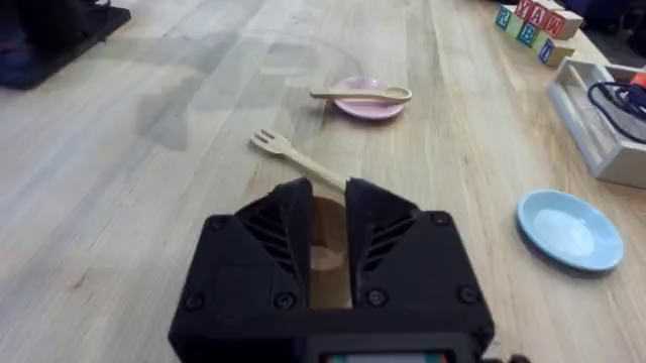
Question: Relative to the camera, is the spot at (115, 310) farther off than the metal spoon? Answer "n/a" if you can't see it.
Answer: n/a

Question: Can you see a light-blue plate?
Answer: yes

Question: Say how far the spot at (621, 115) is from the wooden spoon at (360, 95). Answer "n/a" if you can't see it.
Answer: 263 millimetres

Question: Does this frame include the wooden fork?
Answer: yes

